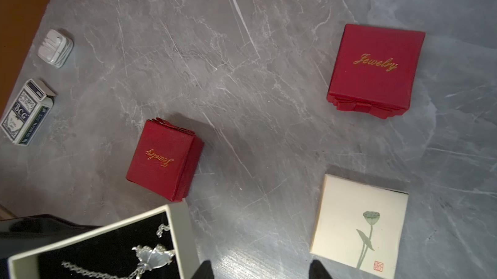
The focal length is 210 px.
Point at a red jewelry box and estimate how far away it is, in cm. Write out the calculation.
Location: (166, 157)
Edge pixels: (135, 148), (194, 170)
Size in the image = √((194 - 135)² + (170 - 148)²) = 63 px
Actual size ≈ 8.8 cm
Distance from the camera = focal length · actual size / size in the image = 210 · 8.8 / 63 = 29.3 cm
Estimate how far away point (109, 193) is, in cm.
33.7
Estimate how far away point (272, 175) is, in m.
0.280
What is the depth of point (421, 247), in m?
0.232
